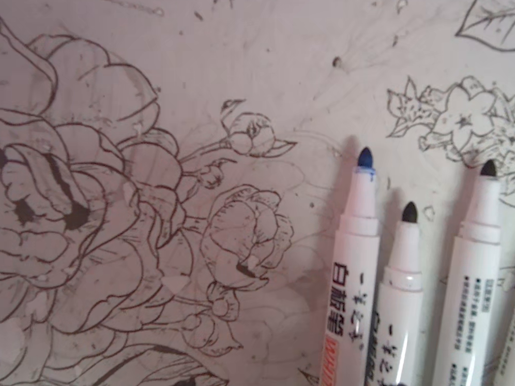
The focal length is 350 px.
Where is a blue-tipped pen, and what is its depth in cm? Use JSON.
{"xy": [352, 278], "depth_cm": 10.3}
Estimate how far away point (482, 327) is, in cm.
10.8
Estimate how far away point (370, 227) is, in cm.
10.5
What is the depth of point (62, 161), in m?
0.107
